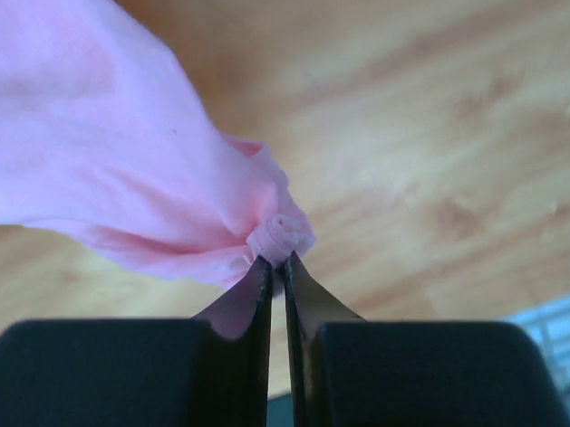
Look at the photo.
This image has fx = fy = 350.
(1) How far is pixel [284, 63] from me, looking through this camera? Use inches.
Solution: It's about 11.0 inches away.
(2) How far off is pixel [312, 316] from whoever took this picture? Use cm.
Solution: The depth is 8.0 centimeters.
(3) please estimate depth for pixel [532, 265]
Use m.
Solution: Around 0.319 meters.
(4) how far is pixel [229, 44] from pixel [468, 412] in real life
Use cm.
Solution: It comes to 29.4 centimeters.
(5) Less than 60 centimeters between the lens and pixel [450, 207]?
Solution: Yes
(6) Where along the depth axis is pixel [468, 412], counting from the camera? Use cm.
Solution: Maybe 3.0 centimeters.
